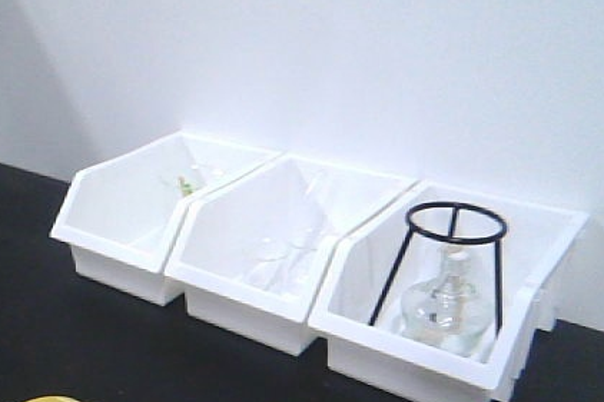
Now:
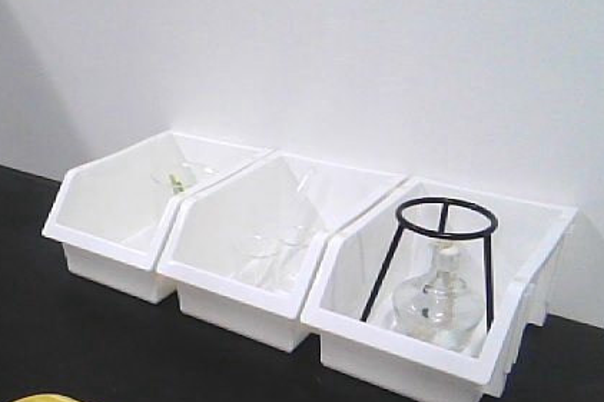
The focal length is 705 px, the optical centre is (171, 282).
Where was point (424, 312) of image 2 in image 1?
[432, 317]
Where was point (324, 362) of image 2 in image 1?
[331, 366]
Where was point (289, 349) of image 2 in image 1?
[296, 353]
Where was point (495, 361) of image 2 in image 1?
[504, 366]
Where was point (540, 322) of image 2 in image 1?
[549, 328]
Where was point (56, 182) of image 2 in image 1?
[65, 183]
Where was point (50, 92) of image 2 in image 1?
[60, 92]
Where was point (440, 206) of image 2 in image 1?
[450, 210]
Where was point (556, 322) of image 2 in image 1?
[564, 328]
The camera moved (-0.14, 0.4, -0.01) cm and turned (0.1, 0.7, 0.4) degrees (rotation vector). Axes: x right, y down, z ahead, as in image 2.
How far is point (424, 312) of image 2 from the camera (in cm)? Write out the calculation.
Match in image 1: (432, 317)
Lens distortion: small
Without the rotation = (432, 317) rotated by (-0.1, -0.7, -0.4) degrees = (423, 316)
Parallax in y = 316 - 312 = 4 px, too small to triangulate
Depth by eye: about 63.6 cm
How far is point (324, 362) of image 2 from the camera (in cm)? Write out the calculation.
Match in image 1: (331, 366)
Lens distortion: small
Without the rotation = (331, 366) rotated by (-0.1, -0.7, -0.4) degrees = (323, 366)
Parallax in y = 366 - 362 = 4 px, too small to triangulate
Depth by eye: about 63.4 cm
